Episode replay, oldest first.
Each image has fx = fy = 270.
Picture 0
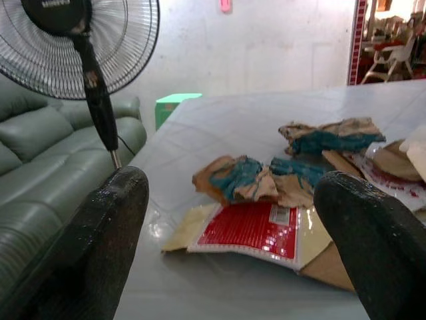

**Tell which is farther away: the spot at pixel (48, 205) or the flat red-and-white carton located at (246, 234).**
the spot at pixel (48, 205)

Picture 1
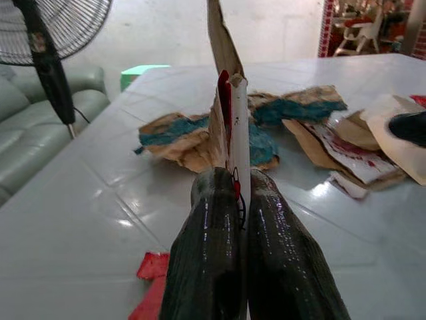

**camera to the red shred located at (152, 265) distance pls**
18.0 centimetres

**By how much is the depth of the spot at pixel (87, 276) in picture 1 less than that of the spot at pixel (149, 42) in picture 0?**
51.7 centimetres

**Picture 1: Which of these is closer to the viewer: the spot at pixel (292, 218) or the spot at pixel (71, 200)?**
the spot at pixel (292, 218)

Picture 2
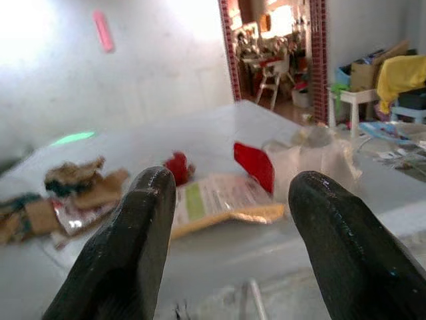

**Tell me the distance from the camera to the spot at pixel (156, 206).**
7.3 centimetres

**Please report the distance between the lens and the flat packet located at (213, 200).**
37.1 centimetres

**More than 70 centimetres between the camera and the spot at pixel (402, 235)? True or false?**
false

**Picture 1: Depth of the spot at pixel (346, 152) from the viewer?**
28.7 centimetres

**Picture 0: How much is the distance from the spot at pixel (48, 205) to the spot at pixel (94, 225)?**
106.6 centimetres

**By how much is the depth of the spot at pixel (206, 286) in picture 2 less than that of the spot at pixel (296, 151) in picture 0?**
9.4 centimetres

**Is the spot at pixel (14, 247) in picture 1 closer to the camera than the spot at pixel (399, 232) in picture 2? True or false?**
true

